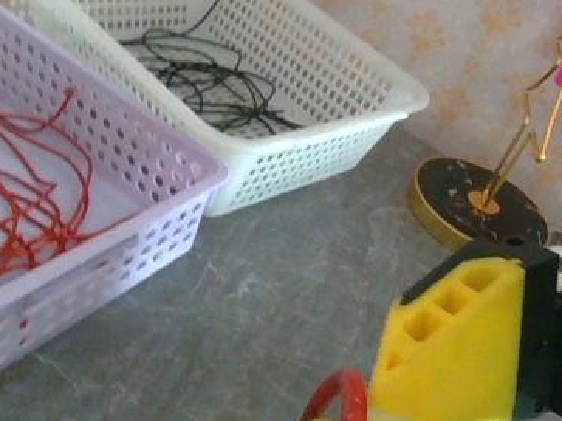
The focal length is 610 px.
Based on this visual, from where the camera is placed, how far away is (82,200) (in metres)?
0.455

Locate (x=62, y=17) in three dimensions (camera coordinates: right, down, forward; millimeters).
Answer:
(-169, -151, 496)

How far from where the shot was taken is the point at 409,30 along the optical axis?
745 mm

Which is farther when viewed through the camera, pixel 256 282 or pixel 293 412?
pixel 256 282

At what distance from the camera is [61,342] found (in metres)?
0.384

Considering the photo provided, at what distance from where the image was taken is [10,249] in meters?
0.416

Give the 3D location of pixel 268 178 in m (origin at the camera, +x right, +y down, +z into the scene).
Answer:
(-0.009, -0.025, 0.495)

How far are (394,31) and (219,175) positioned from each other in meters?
0.438

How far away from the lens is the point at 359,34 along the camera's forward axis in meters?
0.790

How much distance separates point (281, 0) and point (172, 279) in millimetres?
360

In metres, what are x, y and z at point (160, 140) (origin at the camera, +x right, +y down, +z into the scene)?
(-0.085, -0.050, 0.445)

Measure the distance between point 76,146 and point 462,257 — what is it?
382 mm

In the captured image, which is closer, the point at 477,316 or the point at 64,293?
the point at 477,316

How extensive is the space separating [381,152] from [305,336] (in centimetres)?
29.4

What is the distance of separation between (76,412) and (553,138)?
1.887 ft

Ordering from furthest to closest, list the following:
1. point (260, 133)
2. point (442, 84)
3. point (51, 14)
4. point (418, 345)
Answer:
1. point (442, 84)
2. point (260, 133)
3. point (51, 14)
4. point (418, 345)

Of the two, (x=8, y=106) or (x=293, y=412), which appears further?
(x=8, y=106)

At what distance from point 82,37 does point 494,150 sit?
487 millimetres

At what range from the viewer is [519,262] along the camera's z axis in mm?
179

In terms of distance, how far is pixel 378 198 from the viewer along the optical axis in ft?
1.968

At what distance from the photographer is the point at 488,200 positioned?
61.1cm

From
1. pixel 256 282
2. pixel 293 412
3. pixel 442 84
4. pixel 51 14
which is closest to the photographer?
pixel 293 412

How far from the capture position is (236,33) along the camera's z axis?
0.706 metres
